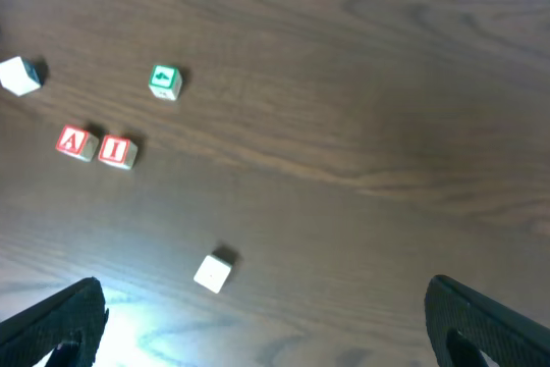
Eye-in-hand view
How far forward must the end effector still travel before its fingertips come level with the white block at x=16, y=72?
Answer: Counting only the direction the gripper points, the white block at x=16, y=72 is ahead of the jaw tips by 339 millimetres.
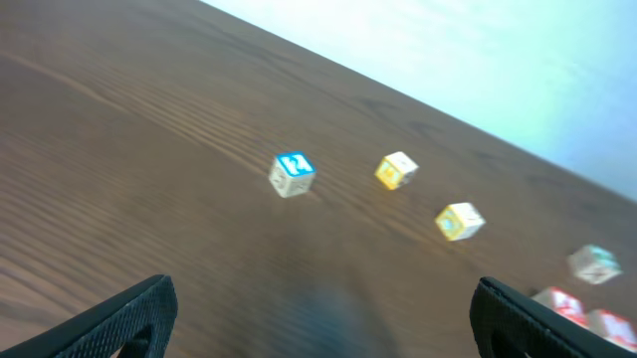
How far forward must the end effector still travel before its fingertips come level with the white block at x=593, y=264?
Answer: Counting only the direction the gripper points, the white block at x=593, y=264 is ahead of the jaw tips by 216 millimetres.
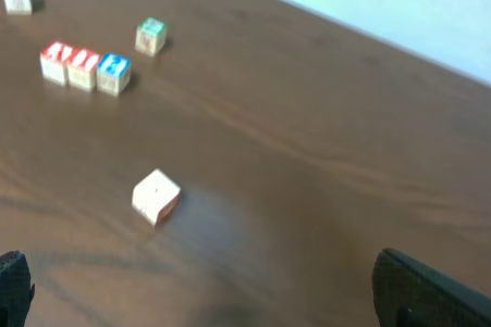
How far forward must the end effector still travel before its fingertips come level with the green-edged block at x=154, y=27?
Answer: Counting only the direction the gripper points, the green-edged block at x=154, y=27 is ahead of the jaw tips by 405 millimetres.
